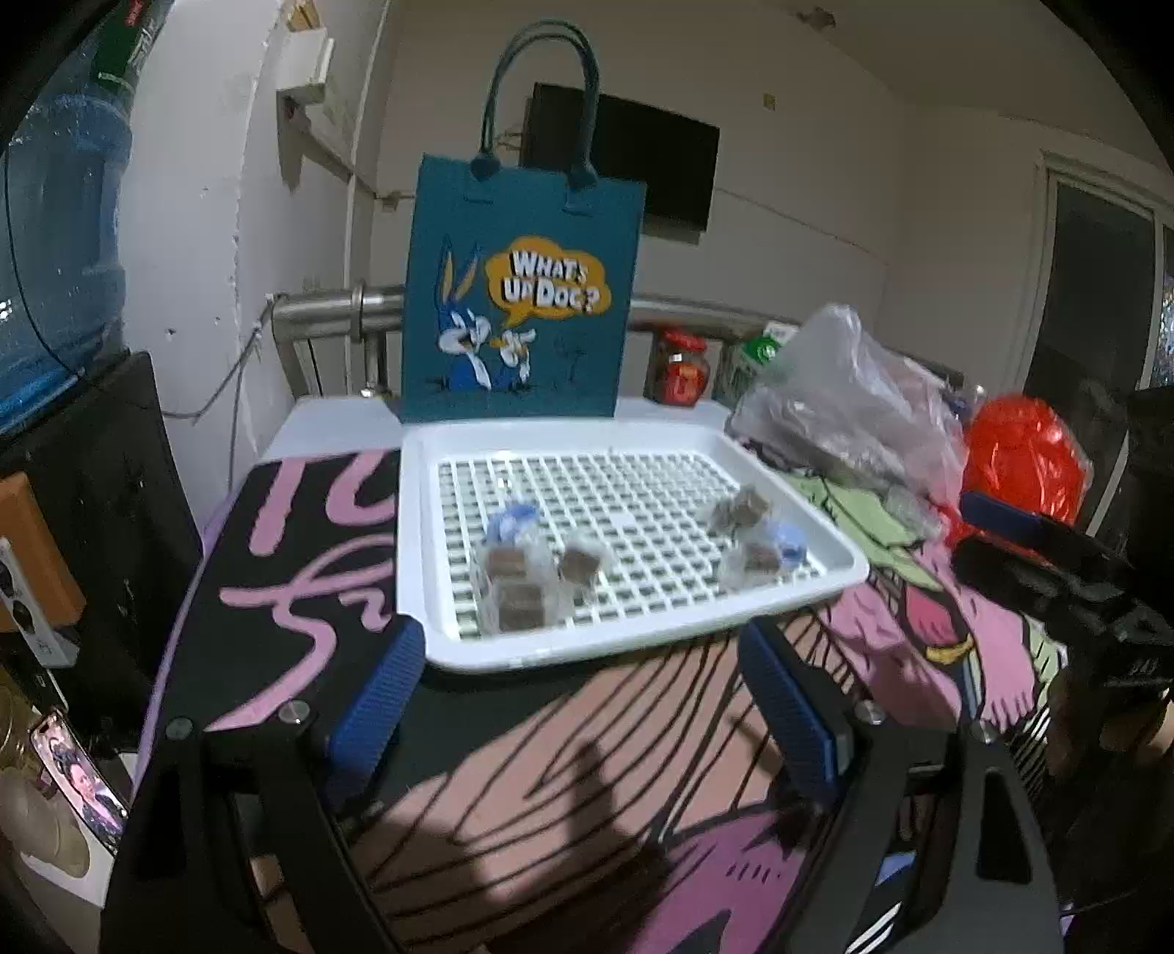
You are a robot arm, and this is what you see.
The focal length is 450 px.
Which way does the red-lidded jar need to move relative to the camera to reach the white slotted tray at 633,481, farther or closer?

closer

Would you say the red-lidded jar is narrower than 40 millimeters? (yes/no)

No.

